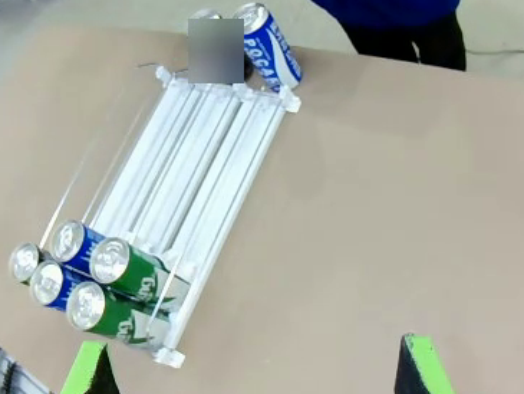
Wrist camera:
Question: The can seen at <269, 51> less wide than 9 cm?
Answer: yep

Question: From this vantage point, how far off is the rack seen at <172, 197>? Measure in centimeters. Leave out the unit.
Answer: 70.6

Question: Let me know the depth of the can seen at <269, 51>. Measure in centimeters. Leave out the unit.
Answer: 64.6

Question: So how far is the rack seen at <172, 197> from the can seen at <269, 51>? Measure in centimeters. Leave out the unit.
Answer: 23.5

